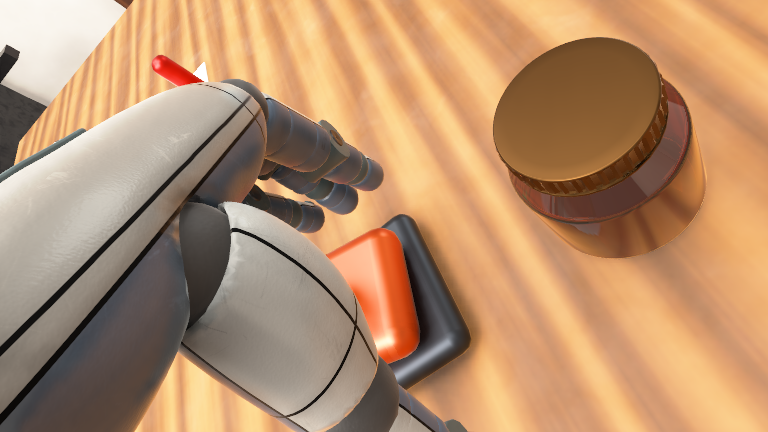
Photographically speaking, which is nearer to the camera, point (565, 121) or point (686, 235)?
point (565, 121)

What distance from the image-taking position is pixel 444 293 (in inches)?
11.92

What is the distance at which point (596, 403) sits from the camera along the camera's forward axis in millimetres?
246

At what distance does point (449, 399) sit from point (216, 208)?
24.1 centimetres

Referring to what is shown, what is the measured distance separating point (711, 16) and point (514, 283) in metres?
0.19

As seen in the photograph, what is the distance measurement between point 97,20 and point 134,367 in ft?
7.58

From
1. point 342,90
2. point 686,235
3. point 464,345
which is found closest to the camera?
point 686,235

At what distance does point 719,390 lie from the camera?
0.22m

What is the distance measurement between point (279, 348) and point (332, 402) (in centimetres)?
1.7

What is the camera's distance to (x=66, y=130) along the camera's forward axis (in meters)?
0.98

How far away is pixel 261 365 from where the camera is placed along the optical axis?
0.274ft

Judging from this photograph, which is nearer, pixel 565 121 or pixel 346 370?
pixel 346 370

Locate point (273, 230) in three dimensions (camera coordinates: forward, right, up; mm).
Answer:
(86, -19, -3)

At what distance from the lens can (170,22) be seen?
0.84 m

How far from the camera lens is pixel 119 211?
6.9cm

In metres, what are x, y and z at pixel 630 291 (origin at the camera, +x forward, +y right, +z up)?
(0.256, 0.127, -0.039)

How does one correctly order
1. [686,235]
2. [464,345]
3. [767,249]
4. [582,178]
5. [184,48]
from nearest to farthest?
[582,178] < [767,249] < [686,235] < [464,345] < [184,48]

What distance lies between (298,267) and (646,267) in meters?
0.23

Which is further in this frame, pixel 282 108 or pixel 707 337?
pixel 707 337

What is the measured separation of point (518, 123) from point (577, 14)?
0.17 metres

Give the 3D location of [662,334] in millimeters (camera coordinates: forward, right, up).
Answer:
(241, 135, -58)

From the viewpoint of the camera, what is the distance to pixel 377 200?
39.0cm

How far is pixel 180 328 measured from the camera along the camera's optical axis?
0.07m
